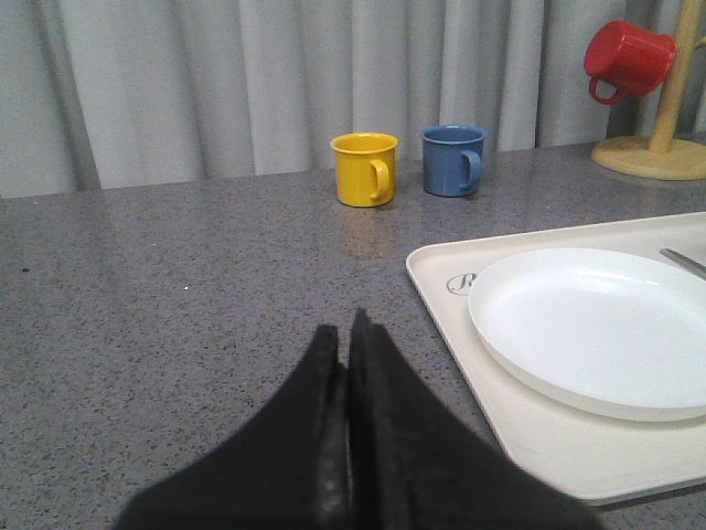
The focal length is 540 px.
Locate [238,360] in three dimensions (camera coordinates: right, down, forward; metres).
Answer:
(-0.080, 0.083, 0.376)

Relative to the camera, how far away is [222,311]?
0.432 meters

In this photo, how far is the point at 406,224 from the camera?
0.569m

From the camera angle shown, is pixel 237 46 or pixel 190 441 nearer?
pixel 190 441

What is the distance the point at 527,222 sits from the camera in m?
0.562

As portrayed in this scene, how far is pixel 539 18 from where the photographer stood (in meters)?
0.712

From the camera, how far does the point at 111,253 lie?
0.535 metres

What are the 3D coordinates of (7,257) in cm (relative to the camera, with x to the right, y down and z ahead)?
(-34.2, 1.7, 53.8)

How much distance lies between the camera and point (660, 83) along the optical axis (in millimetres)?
630

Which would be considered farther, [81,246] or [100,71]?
[100,71]

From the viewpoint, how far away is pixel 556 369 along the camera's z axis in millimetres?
350

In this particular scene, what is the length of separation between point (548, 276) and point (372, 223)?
197 millimetres

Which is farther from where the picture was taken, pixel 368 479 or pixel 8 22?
pixel 8 22

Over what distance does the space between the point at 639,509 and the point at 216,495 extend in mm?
274

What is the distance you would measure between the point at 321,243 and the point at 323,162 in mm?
243

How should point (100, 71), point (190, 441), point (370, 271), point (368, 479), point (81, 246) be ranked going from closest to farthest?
1. point (368, 479)
2. point (190, 441)
3. point (370, 271)
4. point (81, 246)
5. point (100, 71)

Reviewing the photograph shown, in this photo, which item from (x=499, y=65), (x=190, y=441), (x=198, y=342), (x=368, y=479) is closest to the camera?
(x=368, y=479)

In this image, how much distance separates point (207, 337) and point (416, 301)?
16.3 centimetres

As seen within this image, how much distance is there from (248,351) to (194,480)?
1.086ft

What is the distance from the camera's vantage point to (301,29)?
667 millimetres

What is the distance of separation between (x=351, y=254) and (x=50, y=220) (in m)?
0.359

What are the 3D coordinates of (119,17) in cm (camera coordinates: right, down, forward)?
(-26.6, -25.3, 61.8)

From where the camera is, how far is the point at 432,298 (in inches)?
17.09
